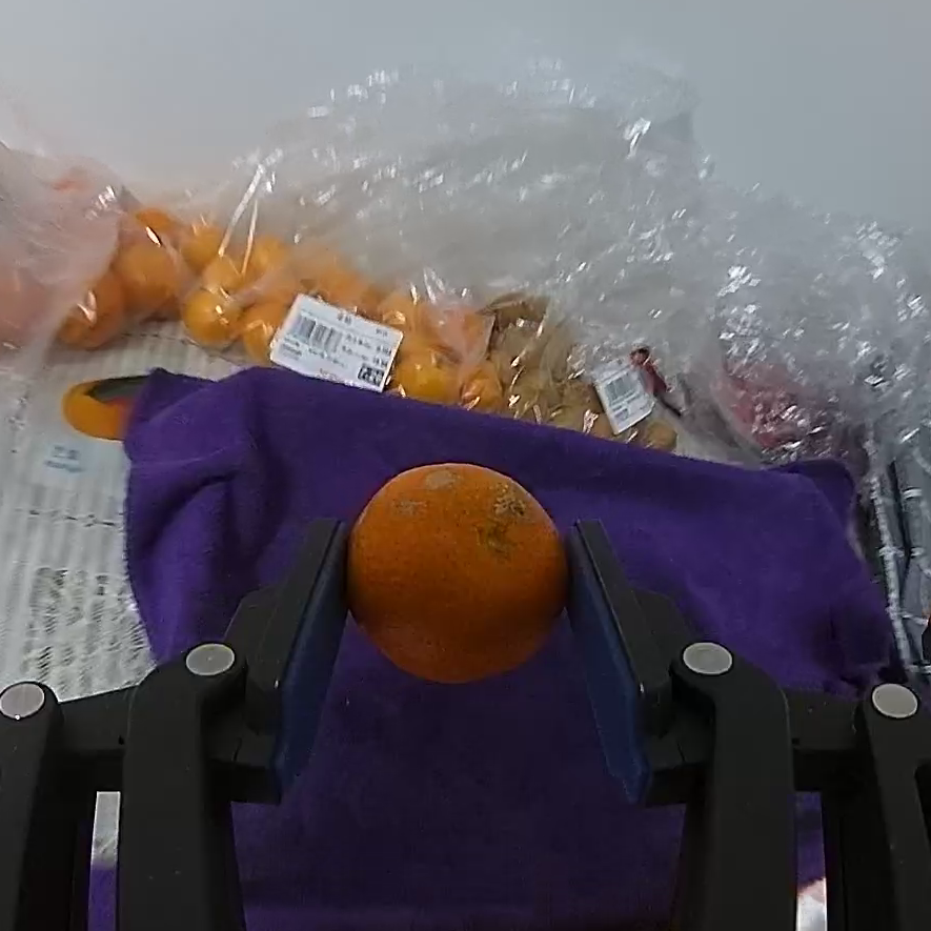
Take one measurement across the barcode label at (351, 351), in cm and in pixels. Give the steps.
Physical size ~ 5.7 cm
Edges: (282, 326), (390, 366)
Size in pixels = sqrt((390 - 282)**2 + (366 - 326)**2) = 115 px
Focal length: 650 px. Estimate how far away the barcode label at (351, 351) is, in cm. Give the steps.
Depth = focal length * physical size / size in pixels = 650 * 5.7 / 115 = 32.2 cm
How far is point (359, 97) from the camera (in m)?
0.304
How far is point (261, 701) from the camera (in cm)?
7.0
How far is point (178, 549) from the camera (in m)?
0.187
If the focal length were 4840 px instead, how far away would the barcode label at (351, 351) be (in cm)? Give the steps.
Depth = focal length * physical size / size in pixels = 4840 * 5.7 / 115 = 239.9 cm
